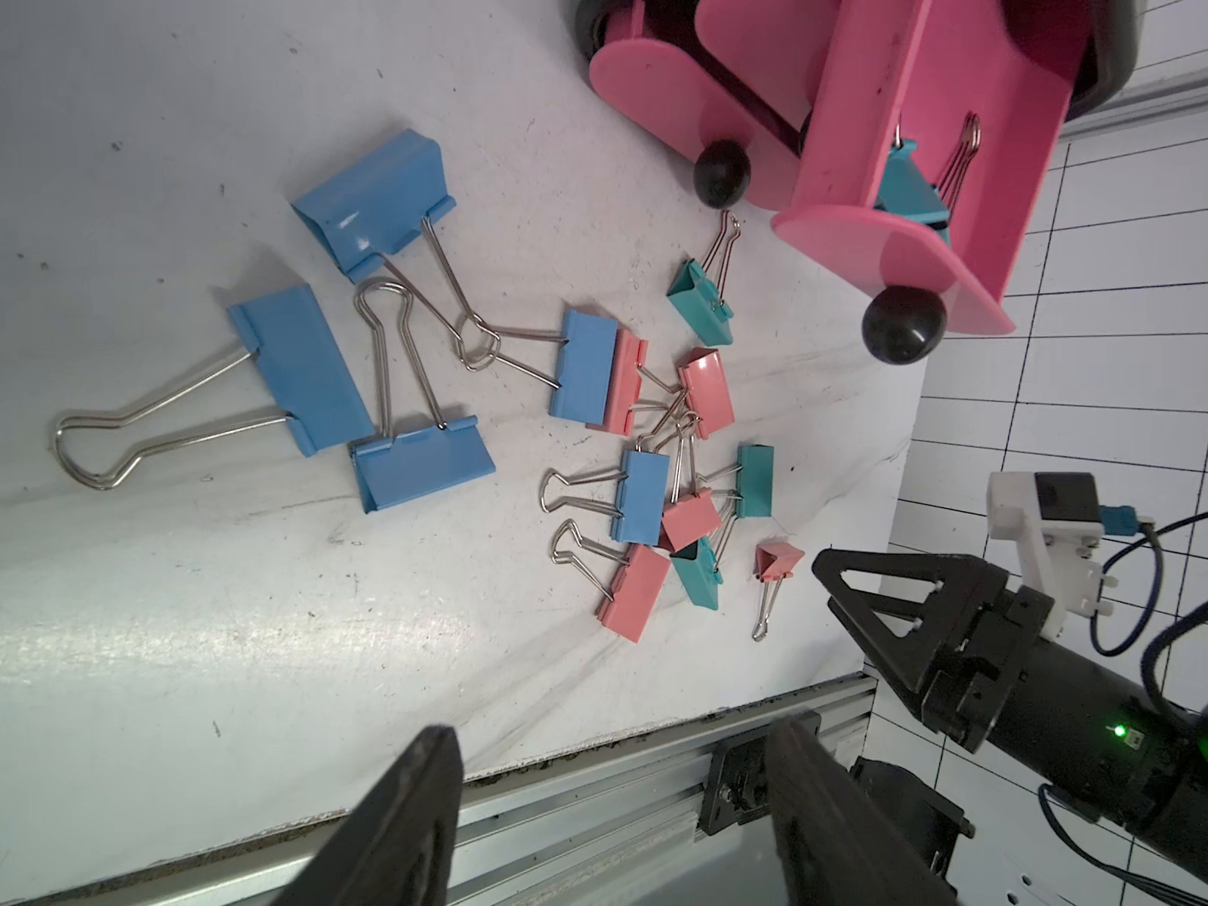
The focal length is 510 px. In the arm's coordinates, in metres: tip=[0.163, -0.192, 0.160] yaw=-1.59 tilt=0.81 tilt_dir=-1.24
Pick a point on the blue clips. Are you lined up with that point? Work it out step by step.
Blue clips: at (307, 368)
Where the gripper would land if lowered straight down: (331, 534)
Error right in the image ≈ -0.005 m
Error up in the image ≈ 0.060 m
Image right, in the arm's axes = (cos(yaw), sin(yaw)) = (cos(-1.59), sin(-1.59)) = (-0.019, -1.000)
Image up, in the arm's axes = (-sin(yaw), cos(yaw)) = (1.000, -0.019)
Move = error right × image right + error up × image up = -0.005 × (-0.019, -1.000) + 0.060 × (1.000, -0.019) = (0.060, 0.004) m
Goal = tip + move = (0.163, -0.192) + (0.060, 0.004) = (0.223, -0.188) m
Length of the move = √(0.060² + 0.004²) = 0.060 m
Lined up (within 0.02 m)? 0.060 ≥ 0.02, so no
